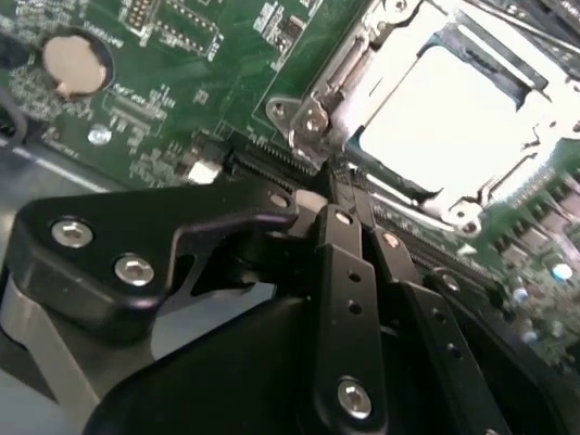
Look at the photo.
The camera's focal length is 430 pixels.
Q1. Please tell me the depth of the metal cover at x=399, y=45 as seen from the camera.
A1. 13.3 cm

Q2. Looking at this photo, is the spot at x=151, y=35 farther from the camera than the spot at x=10, y=340?
A2. yes

Q3. What's the depth to the spot at x=41, y=27?
A3. 14.5 cm

Q4. Say how much deeper the spot at x=323, y=122 sits than the spot at x=370, y=385.
A4. 8.4 cm

